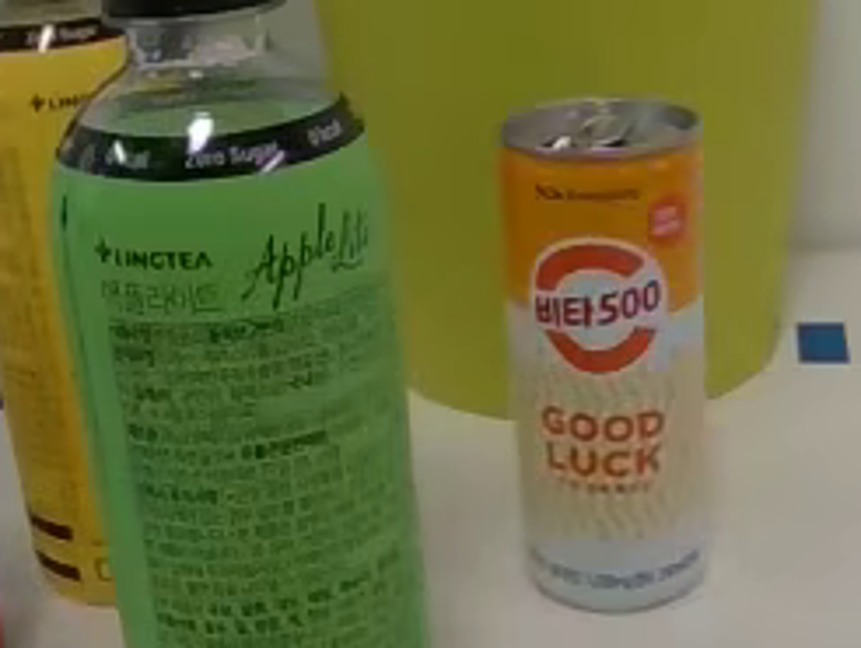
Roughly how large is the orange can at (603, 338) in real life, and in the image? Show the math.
Physical span ≈ 14.0 cm
Edge pixels: (599, 99), (609, 610)
Span in the image = sqrt((609 - 599)^2 + (610 - 99)^2) = 511 px
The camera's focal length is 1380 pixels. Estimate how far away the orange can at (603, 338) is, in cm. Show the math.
Distance = focal length * physical span / span in the image = 1380 * 14.0 / 511 = 37.8 cm
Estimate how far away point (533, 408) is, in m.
0.366
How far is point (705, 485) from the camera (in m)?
0.382
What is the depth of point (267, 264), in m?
0.233
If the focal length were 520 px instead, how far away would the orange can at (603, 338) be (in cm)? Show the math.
Distance = focal length * physical span / span in the image = 520 * 14.0 / 511 = 14.2 cm
